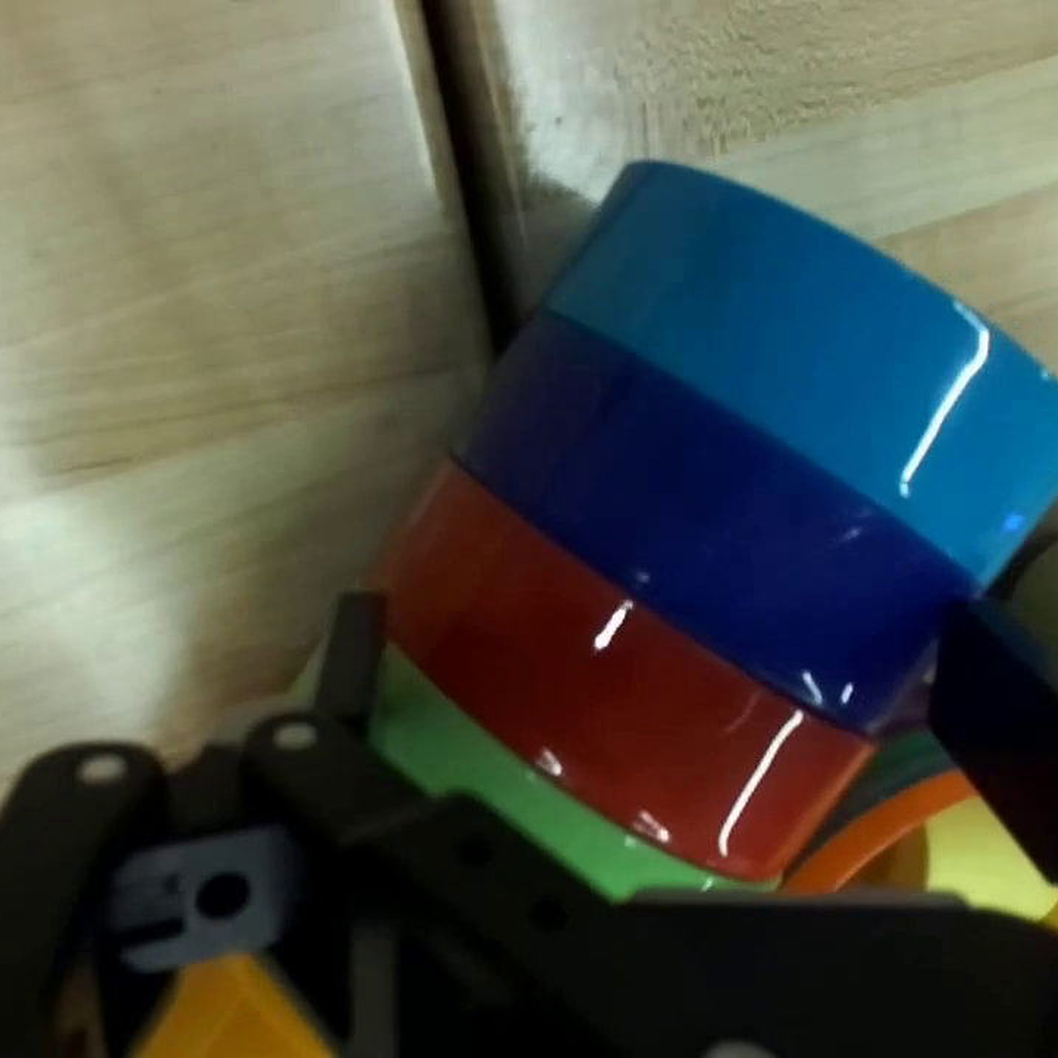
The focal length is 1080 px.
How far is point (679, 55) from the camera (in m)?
0.208
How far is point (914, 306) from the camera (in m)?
0.142
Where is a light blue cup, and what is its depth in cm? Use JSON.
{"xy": [716, 281], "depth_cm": 14.6}
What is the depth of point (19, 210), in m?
0.187
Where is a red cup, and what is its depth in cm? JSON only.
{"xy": [716, 769], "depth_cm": 14.7}
